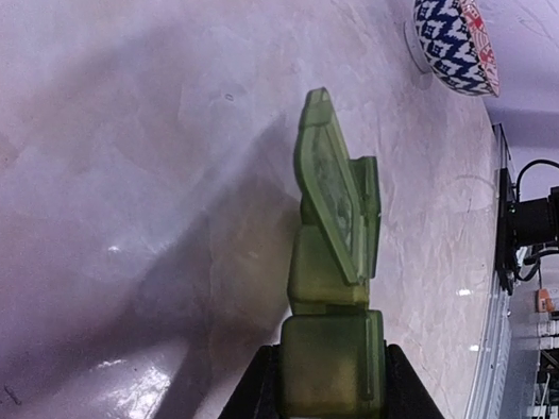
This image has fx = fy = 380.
Question: Does reaching the patterned bowl near [445, 33] mean moving the hand left or right?
Answer: Going by the photo, right.

Question: Which way, up or down in its own camera frame, should the end effector shift to point directly at the patterned bowl near [445, 33]?
Answer: Needs to go up.

Question: What's the planar correction from the current tool axis to the lid near [339, 217]? Give it in centimeters.
Answer: Adjust 0.2 cm right and 4.1 cm up.

